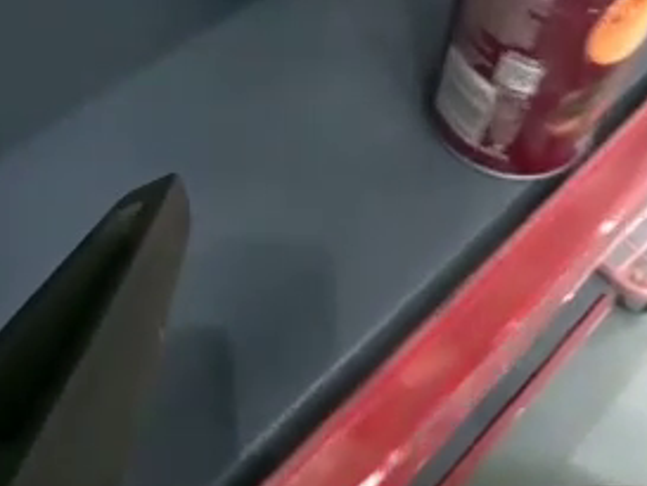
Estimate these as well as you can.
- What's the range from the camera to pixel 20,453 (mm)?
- 82 millimetres
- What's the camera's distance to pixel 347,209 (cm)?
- 28.0 centimetres
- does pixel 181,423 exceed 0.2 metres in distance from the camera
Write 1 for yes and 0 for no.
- 1
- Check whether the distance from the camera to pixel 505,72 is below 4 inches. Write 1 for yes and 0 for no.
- 0
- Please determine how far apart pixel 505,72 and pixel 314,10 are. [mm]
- 107 millimetres
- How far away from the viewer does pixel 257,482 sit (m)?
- 0.236 metres
